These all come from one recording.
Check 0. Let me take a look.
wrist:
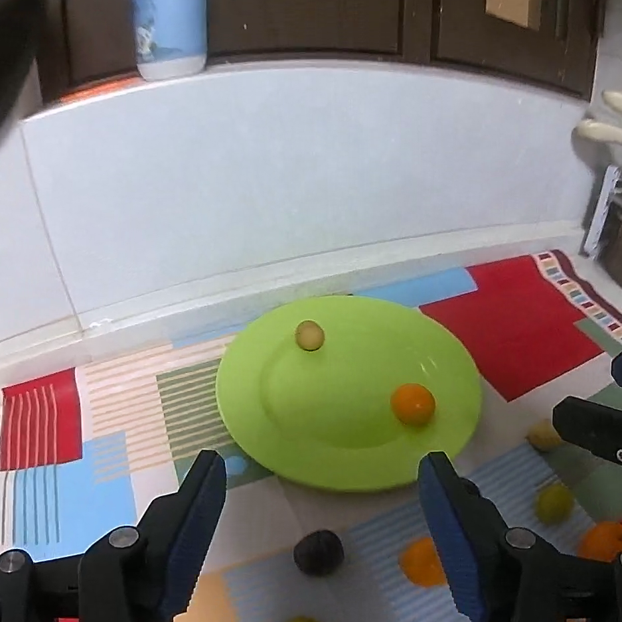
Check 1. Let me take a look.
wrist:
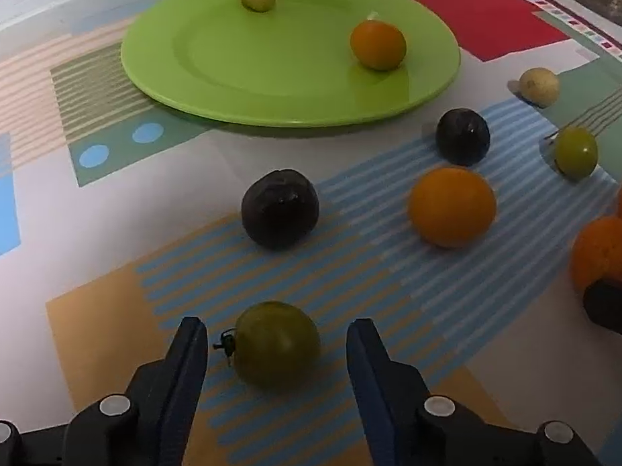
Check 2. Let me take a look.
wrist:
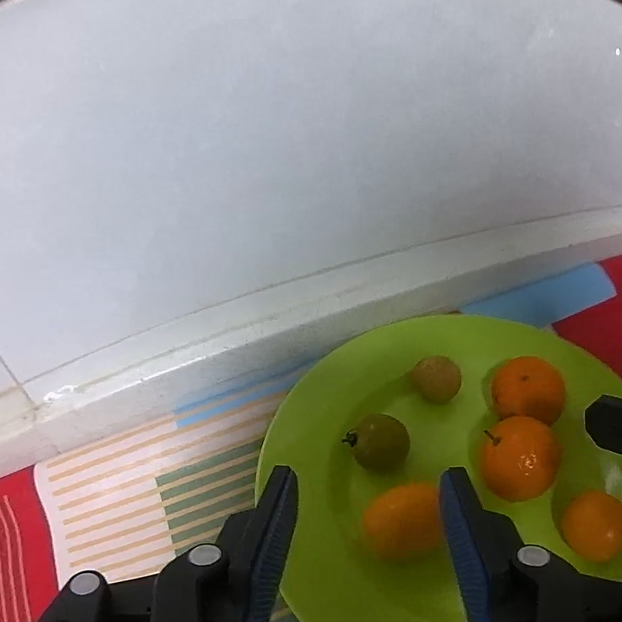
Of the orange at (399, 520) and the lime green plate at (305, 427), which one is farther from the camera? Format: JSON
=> {"answer": "lime green plate"}
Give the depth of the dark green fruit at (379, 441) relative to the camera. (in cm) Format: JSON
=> {"answer_cm": 19.1}
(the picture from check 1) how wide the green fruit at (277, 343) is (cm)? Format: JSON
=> {"answer_cm": 2.7}
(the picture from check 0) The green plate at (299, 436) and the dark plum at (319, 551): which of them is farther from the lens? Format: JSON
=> {"answer": "green plate"}
